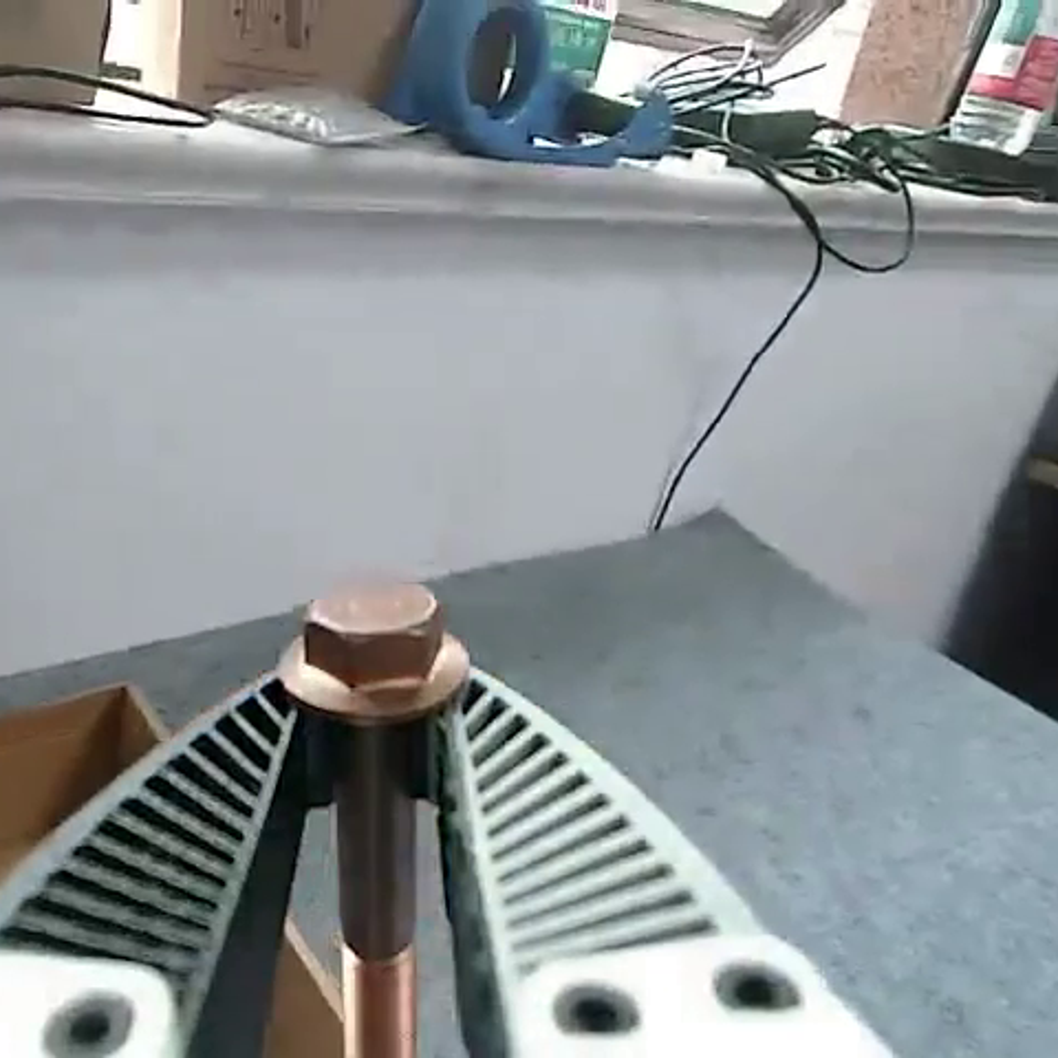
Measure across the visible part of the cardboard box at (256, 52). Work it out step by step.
Actual size ≈ 12.3 cm
Opposite edges: (142, 52), (400, 52)
Apparent size = 400 − 142 = 258 px
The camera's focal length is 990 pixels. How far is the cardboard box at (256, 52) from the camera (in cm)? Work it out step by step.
Depth = focal length × actual size / apparent size = 990 × 12.3 / 258 = 47.2 cm
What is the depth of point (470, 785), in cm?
10.1
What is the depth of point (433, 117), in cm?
48.4
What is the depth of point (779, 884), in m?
0.448
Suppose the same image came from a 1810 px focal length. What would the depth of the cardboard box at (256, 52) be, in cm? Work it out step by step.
Depth = focal length × actual size / apparent size = 1810 × 12.3 / 258 = 86.3 cm
